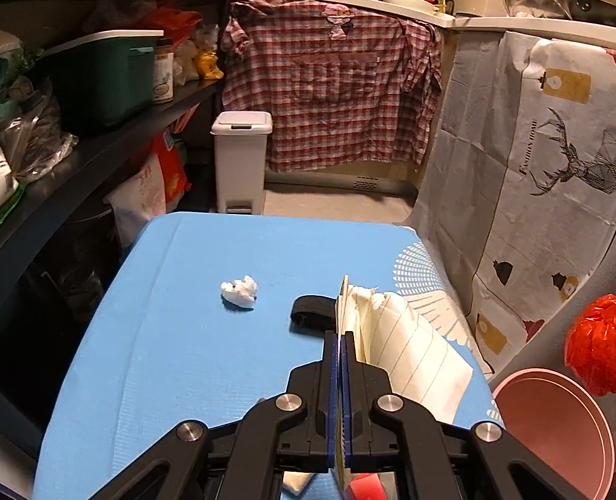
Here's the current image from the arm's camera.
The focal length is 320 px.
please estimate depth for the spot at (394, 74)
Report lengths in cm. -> 101.3 cm
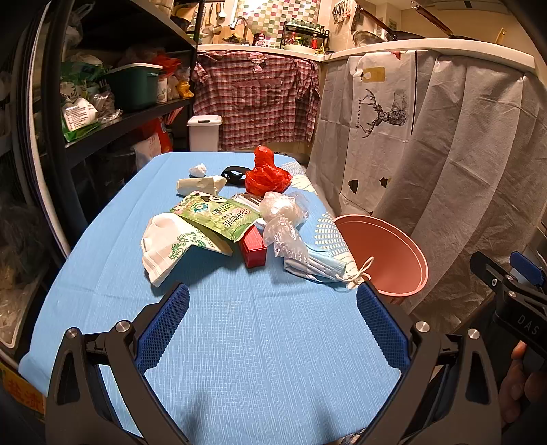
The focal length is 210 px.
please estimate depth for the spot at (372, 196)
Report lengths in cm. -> 70.3 cm
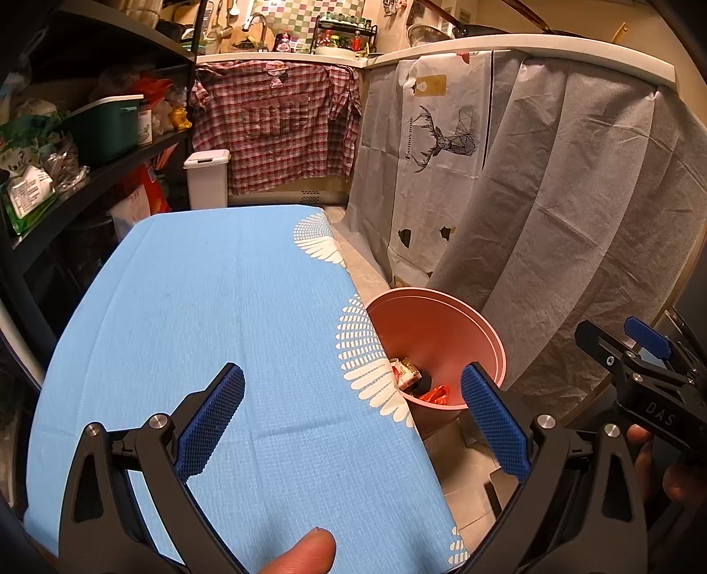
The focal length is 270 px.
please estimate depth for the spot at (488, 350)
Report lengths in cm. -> 42.1 cm
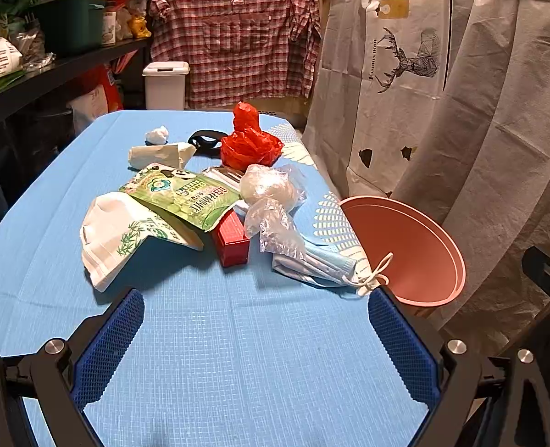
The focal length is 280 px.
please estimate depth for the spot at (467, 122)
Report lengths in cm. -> 42.9 cm
